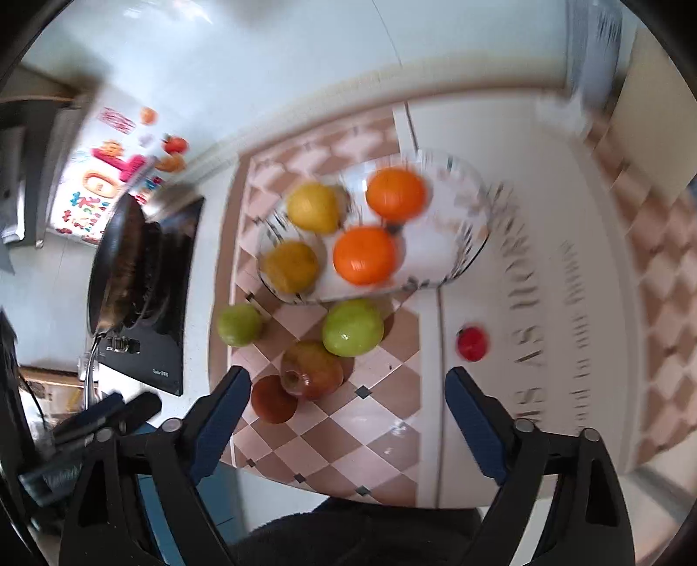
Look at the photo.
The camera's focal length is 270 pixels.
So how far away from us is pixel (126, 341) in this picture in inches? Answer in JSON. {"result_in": 21.2}
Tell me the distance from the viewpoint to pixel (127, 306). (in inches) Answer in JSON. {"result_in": 14.8}
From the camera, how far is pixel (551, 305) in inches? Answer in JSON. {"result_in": 8.4}
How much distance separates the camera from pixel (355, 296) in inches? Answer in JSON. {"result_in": 11.0}
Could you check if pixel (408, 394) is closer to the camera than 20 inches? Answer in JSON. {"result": true}
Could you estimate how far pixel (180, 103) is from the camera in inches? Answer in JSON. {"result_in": 12.2}
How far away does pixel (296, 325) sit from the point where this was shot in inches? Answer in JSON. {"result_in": 12.9}
